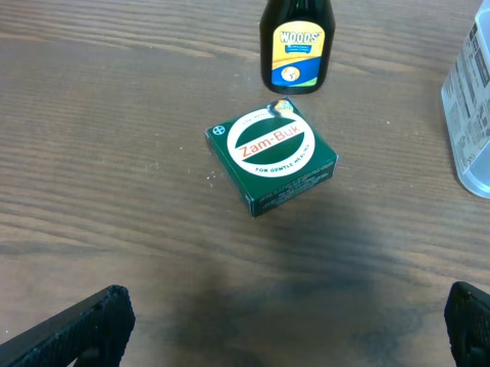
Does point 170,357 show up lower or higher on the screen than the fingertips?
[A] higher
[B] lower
B
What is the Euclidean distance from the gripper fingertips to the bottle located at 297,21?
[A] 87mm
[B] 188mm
B
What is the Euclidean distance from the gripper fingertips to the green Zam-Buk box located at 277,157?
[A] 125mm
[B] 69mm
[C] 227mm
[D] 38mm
A
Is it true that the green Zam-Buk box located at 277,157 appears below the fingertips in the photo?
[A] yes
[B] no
B
